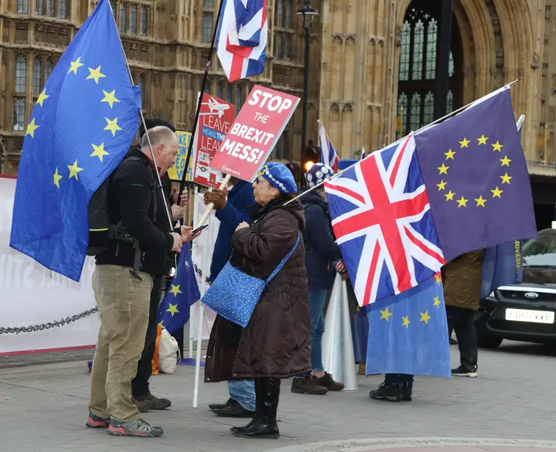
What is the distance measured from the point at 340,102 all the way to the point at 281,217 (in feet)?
82.4

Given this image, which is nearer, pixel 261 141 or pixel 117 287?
pixel 117 287

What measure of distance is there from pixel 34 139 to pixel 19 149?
1858 cm

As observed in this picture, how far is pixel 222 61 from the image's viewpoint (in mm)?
8656

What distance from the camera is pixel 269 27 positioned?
1221 inches

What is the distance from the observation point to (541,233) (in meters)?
15.5

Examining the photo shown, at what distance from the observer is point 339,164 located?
11.4 meters

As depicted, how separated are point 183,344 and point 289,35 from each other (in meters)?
22.0

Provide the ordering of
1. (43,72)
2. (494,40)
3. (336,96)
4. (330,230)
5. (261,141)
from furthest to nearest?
(494,40) → (336,96) → (43,72) → (330,230) → (261,141)

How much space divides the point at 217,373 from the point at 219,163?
1.55 m

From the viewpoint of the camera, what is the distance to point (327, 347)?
972 cm

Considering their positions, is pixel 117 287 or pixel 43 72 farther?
pixel 43 72

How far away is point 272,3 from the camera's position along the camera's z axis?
30.9m

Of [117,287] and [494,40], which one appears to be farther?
[494,40]

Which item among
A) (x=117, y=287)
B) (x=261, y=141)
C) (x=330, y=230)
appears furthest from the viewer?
(x=330, y=230)

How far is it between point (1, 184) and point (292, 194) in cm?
374

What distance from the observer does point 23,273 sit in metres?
10.1

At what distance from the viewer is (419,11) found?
4119cm

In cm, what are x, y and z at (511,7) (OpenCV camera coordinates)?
(773, -721, 3747)

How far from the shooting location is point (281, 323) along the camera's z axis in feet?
22.7

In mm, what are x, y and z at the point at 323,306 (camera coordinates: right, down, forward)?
(392, 691, 9742)

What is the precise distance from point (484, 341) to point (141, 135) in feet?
23.8

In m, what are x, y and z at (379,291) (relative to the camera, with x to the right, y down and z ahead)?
(0.74, 0.48, 8.29)
